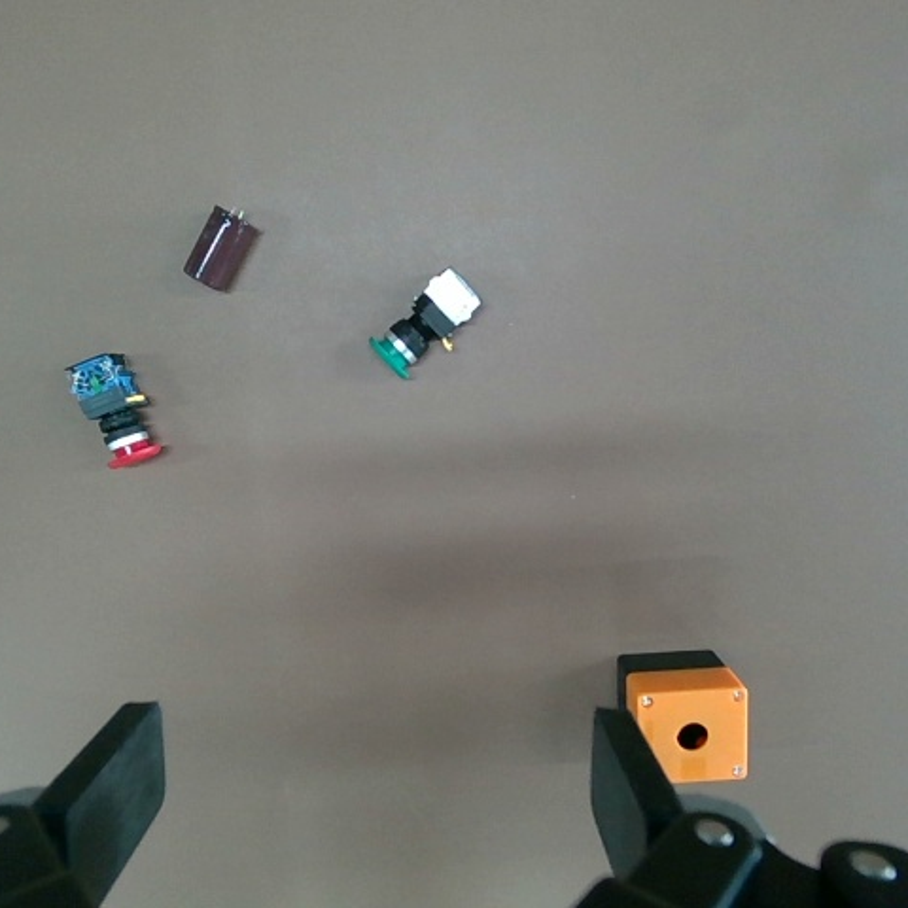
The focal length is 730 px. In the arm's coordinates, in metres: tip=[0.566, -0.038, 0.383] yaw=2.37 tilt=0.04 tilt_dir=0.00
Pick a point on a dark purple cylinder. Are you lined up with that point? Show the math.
Dark purple cylinder: at (227, 237)
Where the gripper would land: (426, 464)
Error right in the image ≈ -0.133 m
Error up in the image ≈ 0.162 m
Image right, in the arm's axes = (cos(yaw), sin(yaw)) = (cos(2.37), sin(2.37)) = (-0.717, 0.697)
Image up, in the arm's axes = (-sin(yaw), cos(yaw)) = (-0.697, -0.717)
Move = error right × image right + error up × image up = -0.133 × (-0.717, 0.697) + 0.162 × (-0.697, -0.717) = (-0.018, -0.209) m
New position = tip + move = (0.566, -0.038) + (-0.018, -0.209) = (0.548, -0.247) m
Distance to move = √((-0.018)² + (-0.209)²) = 0.210 m
Lined up (within 0.02 m)? 0.210 ≥ 0.02, so no
